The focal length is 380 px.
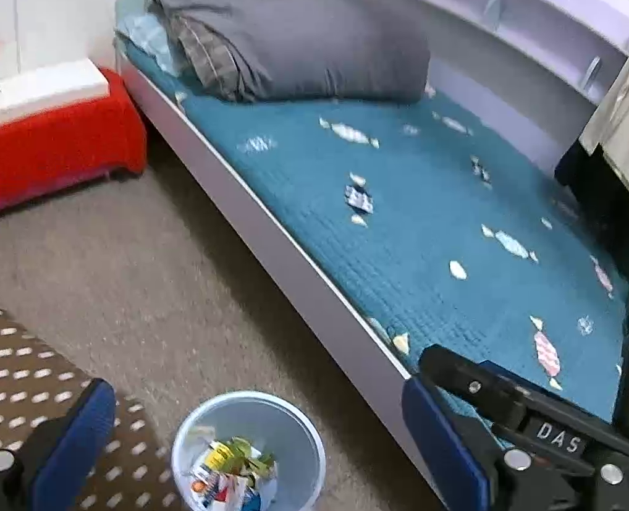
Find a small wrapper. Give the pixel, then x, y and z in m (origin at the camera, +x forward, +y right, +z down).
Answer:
(359, 198), at (0.791, 0.097, -0.120)

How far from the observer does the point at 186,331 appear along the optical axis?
93.3 centimetres

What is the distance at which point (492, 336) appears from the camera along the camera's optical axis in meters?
0.625

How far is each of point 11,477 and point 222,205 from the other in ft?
2.750

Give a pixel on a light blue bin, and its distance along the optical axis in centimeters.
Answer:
(248, 460), 72.2 centimeters

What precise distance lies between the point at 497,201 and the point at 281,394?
792 millimetres

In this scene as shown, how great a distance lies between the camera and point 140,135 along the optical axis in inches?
44.75

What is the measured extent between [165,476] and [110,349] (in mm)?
837

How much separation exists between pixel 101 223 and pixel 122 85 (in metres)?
0.486

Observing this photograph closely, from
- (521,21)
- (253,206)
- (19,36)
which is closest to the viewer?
(253,206)

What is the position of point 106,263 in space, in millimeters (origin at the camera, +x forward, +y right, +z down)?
(993, -602, 18)

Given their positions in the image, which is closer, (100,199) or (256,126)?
(256,126)

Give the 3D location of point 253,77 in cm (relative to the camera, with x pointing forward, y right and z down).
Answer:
(88.0, -14.1, -45.2)

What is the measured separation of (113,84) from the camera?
1.052 meters

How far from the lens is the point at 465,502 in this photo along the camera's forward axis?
0.229 ft

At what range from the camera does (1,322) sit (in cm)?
14.3

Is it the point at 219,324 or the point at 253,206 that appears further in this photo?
the point at 219,324

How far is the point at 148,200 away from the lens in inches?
47.63

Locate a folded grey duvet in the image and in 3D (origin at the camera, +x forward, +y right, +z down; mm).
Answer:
[291,37], at (899, -40, -583)

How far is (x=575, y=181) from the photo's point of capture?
3.415 feet
